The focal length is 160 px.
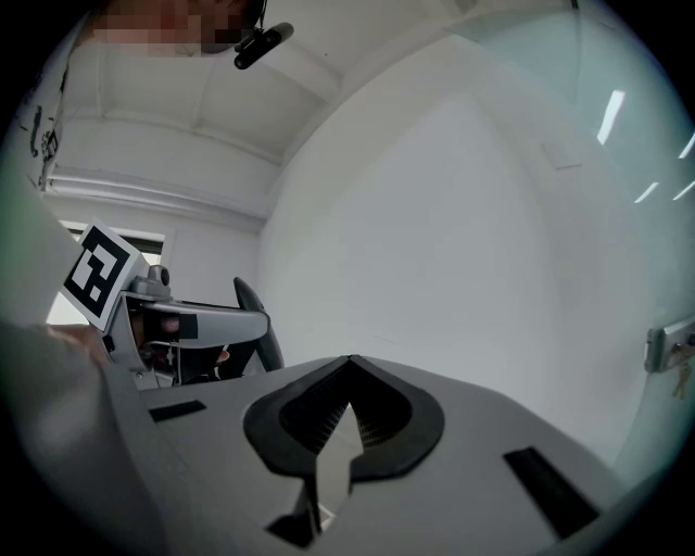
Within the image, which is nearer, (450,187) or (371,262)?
(450,187)

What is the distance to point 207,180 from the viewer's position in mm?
1412

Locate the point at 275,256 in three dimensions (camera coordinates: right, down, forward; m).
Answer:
(-0.611, -0.161, 1.280)

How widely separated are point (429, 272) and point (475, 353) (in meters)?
0.24

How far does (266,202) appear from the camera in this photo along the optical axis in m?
1.77

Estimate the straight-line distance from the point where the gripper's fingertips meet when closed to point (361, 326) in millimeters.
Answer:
482

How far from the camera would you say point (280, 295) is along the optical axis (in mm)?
1116

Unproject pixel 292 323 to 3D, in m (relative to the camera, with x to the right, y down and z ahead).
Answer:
(-0.345, 0.285, 0.948)

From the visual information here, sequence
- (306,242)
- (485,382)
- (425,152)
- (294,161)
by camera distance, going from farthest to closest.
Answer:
(294,161) → (306,242) → (425,152) → (485,382)

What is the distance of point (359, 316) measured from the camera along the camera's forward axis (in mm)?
579

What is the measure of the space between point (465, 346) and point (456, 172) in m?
0.47

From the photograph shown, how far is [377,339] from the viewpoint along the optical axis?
514mm

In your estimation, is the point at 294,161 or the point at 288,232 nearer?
the point at 288,232

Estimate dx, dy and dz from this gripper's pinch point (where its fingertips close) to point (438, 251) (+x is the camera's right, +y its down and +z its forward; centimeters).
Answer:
(24.6, -12.0, 30.0)

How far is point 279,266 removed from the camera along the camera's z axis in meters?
1.18

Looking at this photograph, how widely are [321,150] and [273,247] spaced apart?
86.9cm

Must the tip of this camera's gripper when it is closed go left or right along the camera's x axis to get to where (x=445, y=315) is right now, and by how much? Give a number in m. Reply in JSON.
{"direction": "right", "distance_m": 0.251}

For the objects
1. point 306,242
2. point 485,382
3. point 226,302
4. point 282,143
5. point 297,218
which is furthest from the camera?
point 282,143

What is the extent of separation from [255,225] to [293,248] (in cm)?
101.7

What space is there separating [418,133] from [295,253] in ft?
2.91

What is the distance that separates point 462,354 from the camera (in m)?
0.33

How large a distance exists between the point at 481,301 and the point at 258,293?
174.5 centimetres

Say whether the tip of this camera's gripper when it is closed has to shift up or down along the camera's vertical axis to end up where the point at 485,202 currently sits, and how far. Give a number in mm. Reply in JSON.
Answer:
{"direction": "up", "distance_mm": 237}

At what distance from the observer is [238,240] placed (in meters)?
1.66

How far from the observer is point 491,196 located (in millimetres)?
308

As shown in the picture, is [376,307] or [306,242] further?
[306,242]

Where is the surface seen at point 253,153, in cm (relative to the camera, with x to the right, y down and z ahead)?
(-135.2, -173.4, 180.0)
